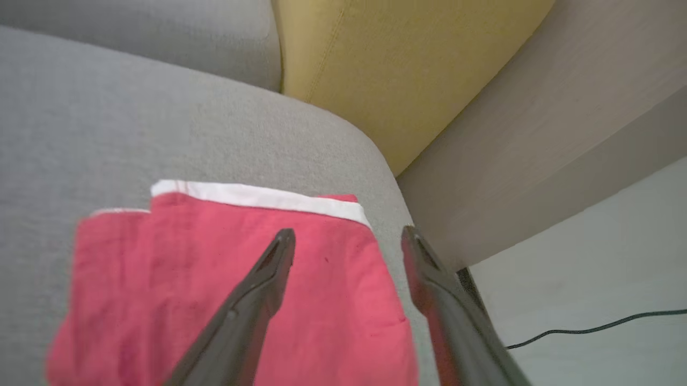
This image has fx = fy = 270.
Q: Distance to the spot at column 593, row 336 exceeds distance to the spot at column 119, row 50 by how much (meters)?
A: 0.185 meters
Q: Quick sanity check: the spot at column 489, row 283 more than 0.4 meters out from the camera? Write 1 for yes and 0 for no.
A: 1
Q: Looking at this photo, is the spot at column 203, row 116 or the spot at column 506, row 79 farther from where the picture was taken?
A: the spot at column 506, row 79
